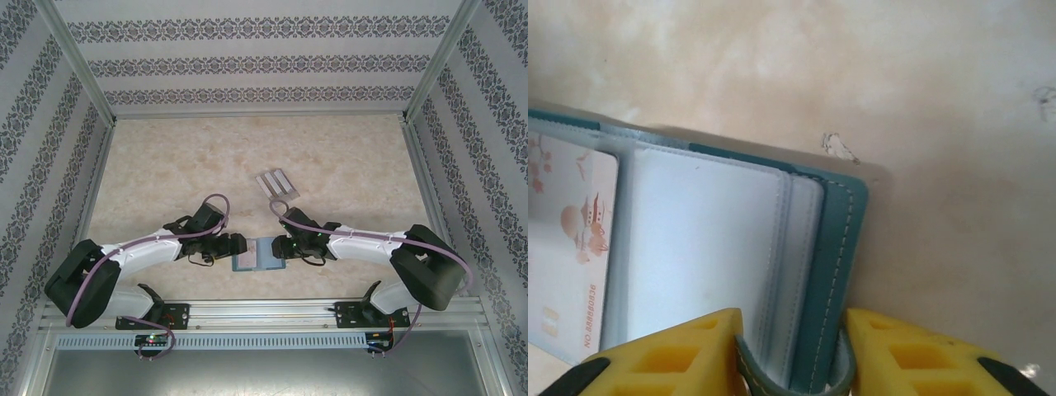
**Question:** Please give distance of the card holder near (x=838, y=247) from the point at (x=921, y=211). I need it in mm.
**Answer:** 24 millimetres

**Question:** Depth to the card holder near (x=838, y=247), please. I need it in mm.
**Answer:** 89 millimetres

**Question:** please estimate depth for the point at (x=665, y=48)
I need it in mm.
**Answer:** 109 millimetres

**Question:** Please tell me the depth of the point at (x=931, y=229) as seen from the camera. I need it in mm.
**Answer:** 85 millimetres

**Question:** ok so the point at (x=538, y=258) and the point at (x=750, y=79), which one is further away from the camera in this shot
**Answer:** the point at (x=538, y=258)

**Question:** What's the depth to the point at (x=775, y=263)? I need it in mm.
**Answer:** 94 millimetres

